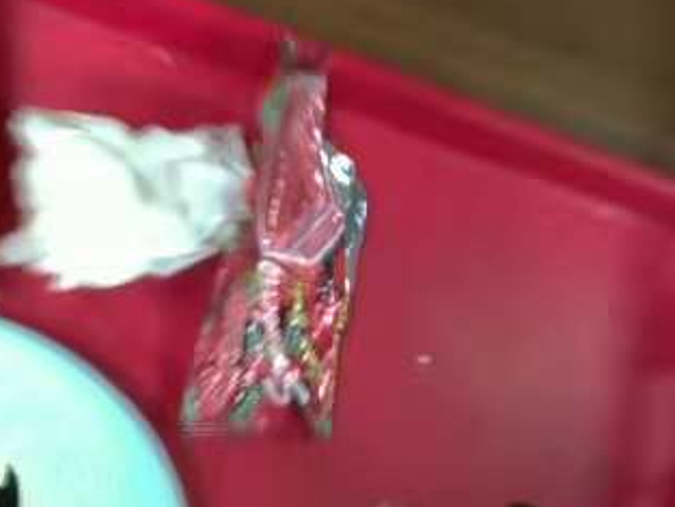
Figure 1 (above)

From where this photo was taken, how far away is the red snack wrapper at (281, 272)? 23.8 cm.
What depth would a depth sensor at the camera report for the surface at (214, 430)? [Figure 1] 24.5 cm.
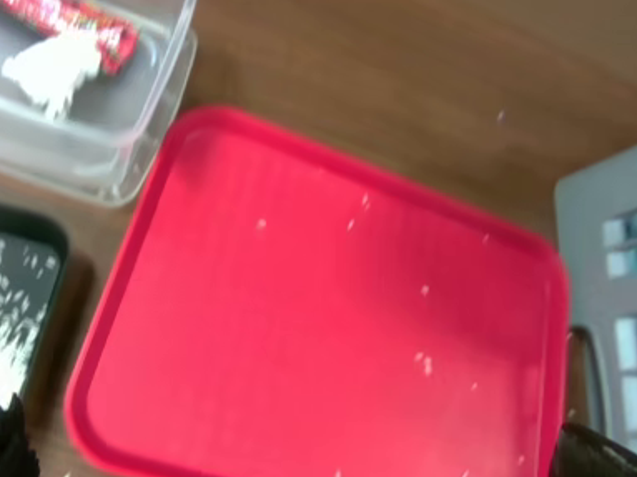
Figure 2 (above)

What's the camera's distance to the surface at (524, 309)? 52.7 cm.
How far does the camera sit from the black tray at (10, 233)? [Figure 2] 38.2 cm.
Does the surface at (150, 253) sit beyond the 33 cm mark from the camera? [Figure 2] Yes.
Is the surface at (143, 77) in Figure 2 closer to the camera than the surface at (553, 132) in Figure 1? No.
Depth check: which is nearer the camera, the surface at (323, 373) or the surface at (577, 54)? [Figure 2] The surface at (323, 373).
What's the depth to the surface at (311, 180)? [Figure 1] 23.4 cm.
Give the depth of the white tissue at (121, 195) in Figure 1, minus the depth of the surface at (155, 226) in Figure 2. -22.6 cm.
